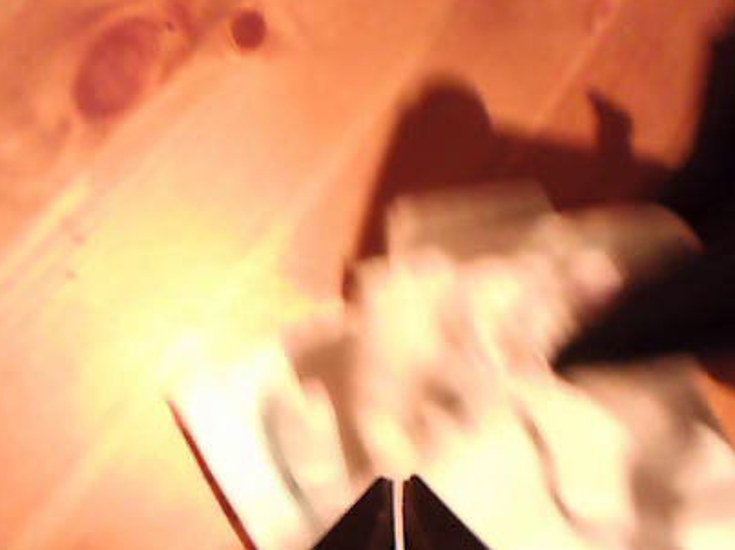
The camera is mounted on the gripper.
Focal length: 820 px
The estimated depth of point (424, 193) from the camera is 10.1 inches.
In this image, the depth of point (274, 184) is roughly 9.4 inches.
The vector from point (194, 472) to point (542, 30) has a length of 7.6 inches.
